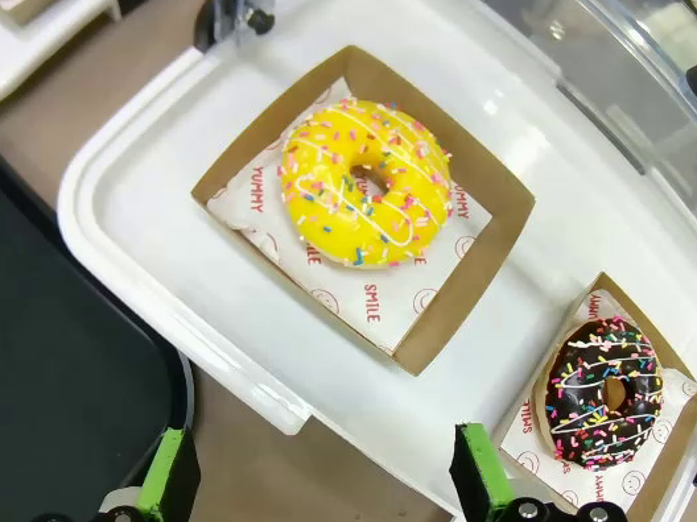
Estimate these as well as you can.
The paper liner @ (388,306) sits 25.4cm from the camera.
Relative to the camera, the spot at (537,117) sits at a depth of 30.7cm.
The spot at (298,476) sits 22.8cm from the camera.
